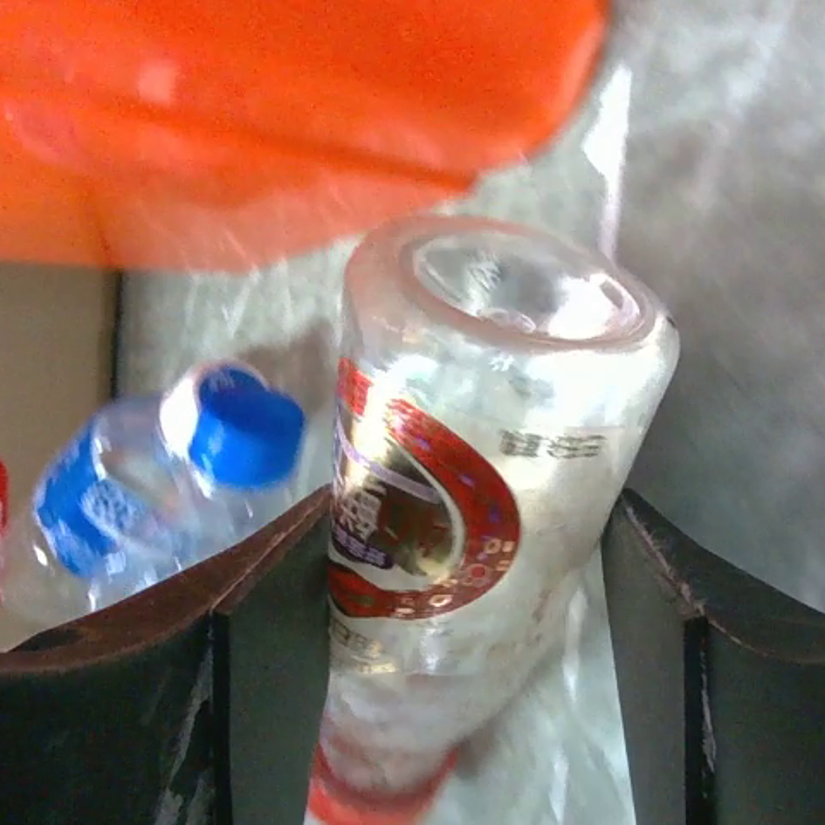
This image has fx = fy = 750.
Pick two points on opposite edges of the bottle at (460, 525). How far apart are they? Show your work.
Actual span ≈ 4.6 cm
Opposite edges: (332, 516), (599, 535)
Apparent span = √((599 - 332)² + (535 - 516)²) = 268 px
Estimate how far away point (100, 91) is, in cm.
12.7
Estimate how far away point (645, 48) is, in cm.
15.7
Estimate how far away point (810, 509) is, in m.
0.132
